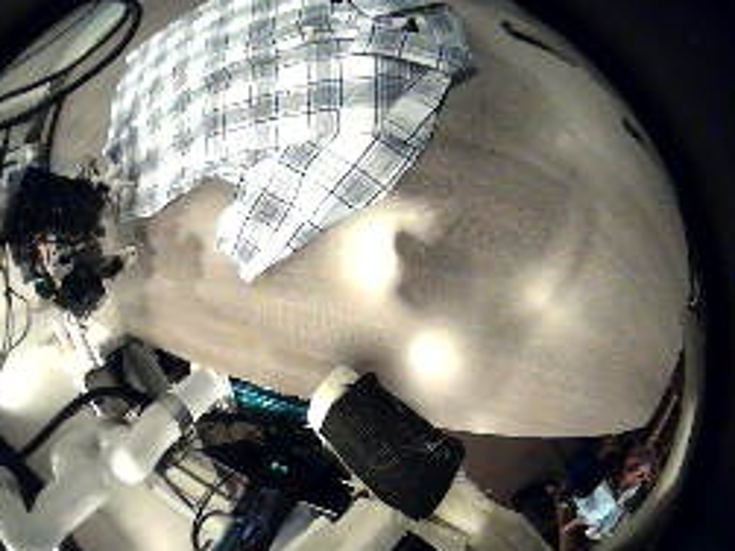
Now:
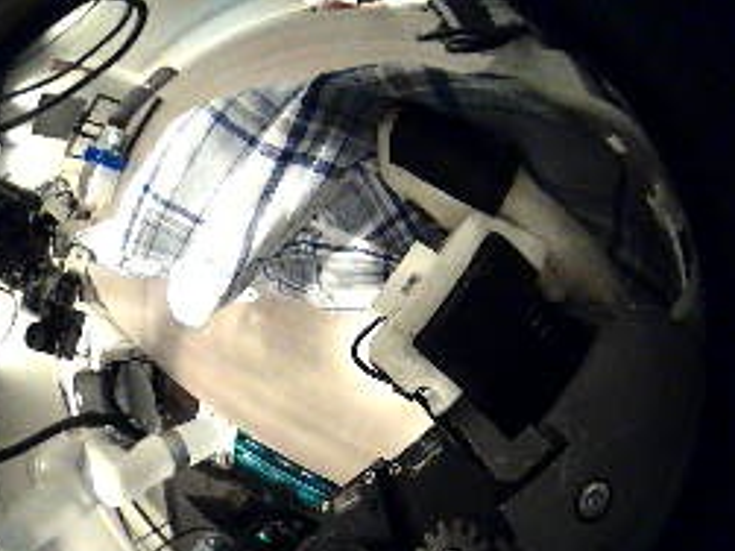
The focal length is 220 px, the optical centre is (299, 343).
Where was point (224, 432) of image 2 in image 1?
[218, 379]
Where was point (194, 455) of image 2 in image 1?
[195, 410]
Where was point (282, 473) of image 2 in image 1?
[280, 402]
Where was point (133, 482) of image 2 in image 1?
[141, 454]
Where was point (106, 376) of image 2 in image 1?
[113, 366]
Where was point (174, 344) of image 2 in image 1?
[141, 313]
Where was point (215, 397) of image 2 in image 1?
[190, 349]
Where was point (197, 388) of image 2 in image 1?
[174, 346]
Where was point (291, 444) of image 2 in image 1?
[267, 373]
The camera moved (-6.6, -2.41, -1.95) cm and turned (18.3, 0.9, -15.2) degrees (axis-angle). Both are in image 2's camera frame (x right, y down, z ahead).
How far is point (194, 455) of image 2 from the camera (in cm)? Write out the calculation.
Same point in image 1: (195, 410)
Lens distortion: too large to triangulate
Depth ≈ 41.2 cm
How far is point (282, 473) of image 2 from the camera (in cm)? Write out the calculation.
Same point in image 1: (280, 402)
Lens distortion: too large to triangulate
Depth ≈ 44.9 cm
